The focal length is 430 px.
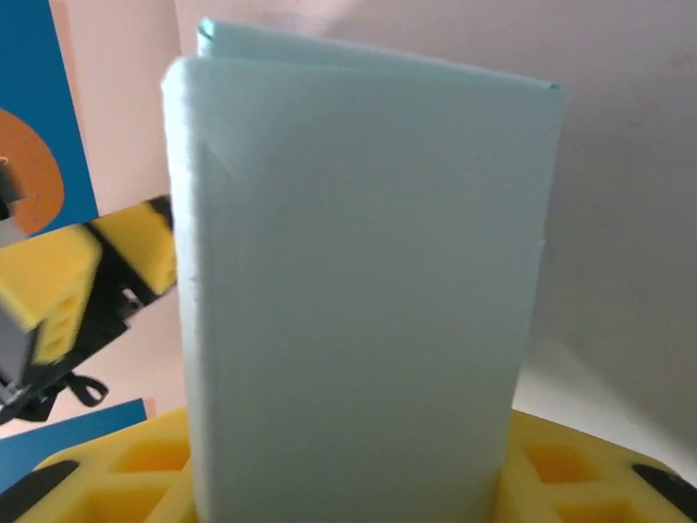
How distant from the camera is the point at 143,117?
0.550 meters

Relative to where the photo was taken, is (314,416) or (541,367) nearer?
(314,416)

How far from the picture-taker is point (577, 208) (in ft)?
0.308

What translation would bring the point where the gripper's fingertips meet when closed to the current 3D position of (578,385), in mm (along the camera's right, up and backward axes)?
(54, 4, -8)

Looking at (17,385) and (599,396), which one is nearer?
(599,396)

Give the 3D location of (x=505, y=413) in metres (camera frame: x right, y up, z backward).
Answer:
(0.022, -0.021, -0.060)

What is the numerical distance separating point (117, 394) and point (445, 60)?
67.7 centimetres

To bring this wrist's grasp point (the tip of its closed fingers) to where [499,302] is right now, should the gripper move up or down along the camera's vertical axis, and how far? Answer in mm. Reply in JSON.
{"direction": "up", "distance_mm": 28}

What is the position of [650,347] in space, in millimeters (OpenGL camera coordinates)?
(61, -17, -85)

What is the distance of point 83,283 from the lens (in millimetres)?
179

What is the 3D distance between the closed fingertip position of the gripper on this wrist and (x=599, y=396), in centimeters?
5.7

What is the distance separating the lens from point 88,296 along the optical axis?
0.788 feet

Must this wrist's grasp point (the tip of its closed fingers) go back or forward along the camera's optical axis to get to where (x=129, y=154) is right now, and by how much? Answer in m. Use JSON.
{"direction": "forward", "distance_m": 0.460}

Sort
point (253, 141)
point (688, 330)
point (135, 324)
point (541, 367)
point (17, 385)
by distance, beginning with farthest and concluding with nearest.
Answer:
point (135, 324)
point (17, 385)
point (541, 367)
point (688, 330)
point (253, 141)

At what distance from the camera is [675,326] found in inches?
3.17

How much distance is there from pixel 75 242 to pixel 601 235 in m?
0.183

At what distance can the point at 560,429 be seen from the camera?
74mm

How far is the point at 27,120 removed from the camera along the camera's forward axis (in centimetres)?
49.6

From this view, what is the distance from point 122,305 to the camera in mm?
255

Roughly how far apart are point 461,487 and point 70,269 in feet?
0.557

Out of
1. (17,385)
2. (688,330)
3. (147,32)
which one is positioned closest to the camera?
(688,330)

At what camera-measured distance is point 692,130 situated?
73mm

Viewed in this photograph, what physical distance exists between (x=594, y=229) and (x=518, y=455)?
0.052 meters

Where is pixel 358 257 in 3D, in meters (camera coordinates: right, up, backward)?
(0.001, 0.000, -0.051)

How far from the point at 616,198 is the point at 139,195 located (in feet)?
1.950

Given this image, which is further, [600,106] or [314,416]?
[600,106]
